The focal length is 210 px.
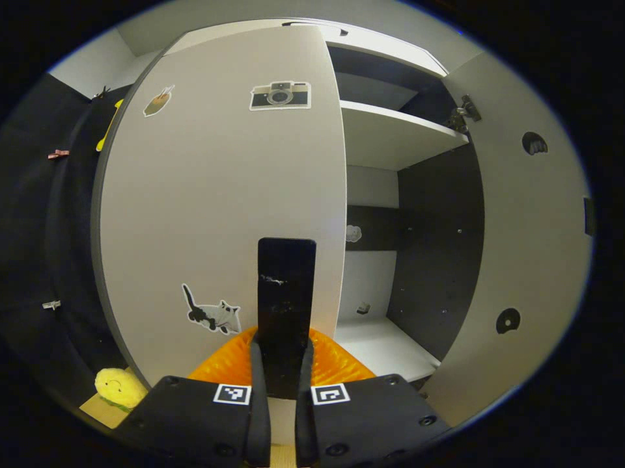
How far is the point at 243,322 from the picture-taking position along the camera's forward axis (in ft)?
0.534

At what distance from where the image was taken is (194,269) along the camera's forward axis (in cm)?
15.8

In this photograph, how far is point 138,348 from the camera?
0.155 meters

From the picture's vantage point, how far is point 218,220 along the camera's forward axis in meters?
0.156

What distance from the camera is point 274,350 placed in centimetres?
10.6

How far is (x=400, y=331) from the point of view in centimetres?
44.3

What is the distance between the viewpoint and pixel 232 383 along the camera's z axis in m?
0.061

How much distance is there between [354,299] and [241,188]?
0.473 m

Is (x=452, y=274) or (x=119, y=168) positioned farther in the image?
(x=452, y=274)

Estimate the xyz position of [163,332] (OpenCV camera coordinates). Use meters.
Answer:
(-0.156, 0.123, 0.158)

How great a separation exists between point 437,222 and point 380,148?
19.5 centimetres

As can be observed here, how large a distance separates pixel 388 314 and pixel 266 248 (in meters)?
0.544

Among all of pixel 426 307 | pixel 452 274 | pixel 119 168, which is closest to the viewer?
pixel 119 168

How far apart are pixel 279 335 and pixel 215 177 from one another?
14.6 centimetres

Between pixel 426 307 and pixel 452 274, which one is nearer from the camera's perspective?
pixel 452 274

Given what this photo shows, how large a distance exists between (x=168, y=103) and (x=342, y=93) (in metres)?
0.388

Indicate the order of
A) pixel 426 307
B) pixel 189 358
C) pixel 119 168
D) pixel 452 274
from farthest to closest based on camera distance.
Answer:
pixel 426 307 > pixel 452 274 > pixel 189 358 > pixel 119 168

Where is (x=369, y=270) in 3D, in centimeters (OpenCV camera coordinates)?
(15.1, 10.7, 52.4)

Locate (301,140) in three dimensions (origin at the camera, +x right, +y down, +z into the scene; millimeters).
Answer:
(-6, -87, 154)

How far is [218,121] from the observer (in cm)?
15.6

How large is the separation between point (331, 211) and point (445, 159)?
323mm

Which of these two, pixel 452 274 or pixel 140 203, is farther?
pixel 452 274

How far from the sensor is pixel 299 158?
15.3 centimetres
